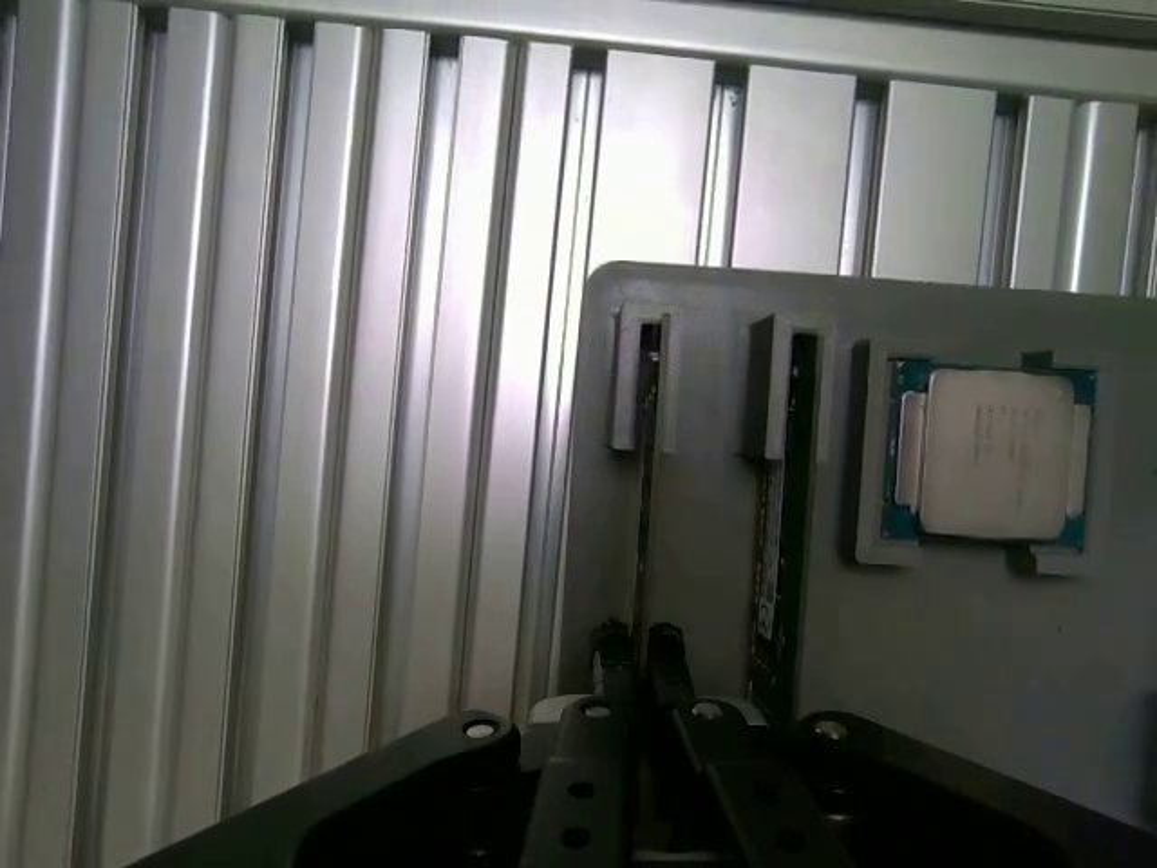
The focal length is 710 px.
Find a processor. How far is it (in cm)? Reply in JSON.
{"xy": [991, 452], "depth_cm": 17.7}
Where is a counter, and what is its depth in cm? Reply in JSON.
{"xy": [273, 452], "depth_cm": 19.7}
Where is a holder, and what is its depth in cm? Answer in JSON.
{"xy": [724, 344], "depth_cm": 18.9}
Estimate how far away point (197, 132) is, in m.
0.193
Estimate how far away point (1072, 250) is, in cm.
19.8
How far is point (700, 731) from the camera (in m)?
0.103
